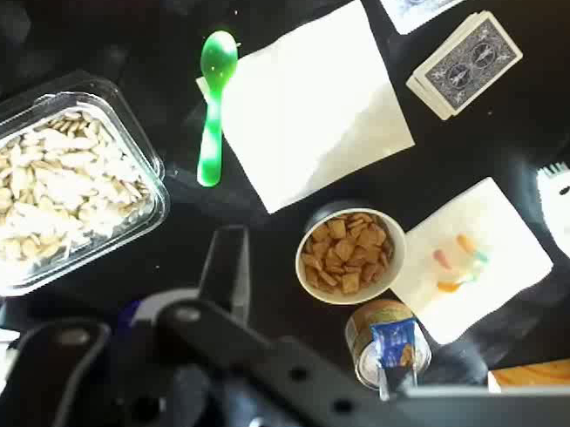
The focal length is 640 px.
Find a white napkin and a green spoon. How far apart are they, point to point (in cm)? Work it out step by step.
White napkin: pixel (312, 117), depth ≈ 62.3 cm
Green spoon: pixel (219, 49), depth ≈ 56.9 cm
Offset across the image ≈ 10.1 cm
Depth offset = 62.3 − 56.9 = 5.4 cm
Total distance = √(offset across the image² + depth offset²) = √(10.1² + 5.4²) = 11.5 cm
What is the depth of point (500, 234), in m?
0.72
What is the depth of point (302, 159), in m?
0.64
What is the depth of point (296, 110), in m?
0.62
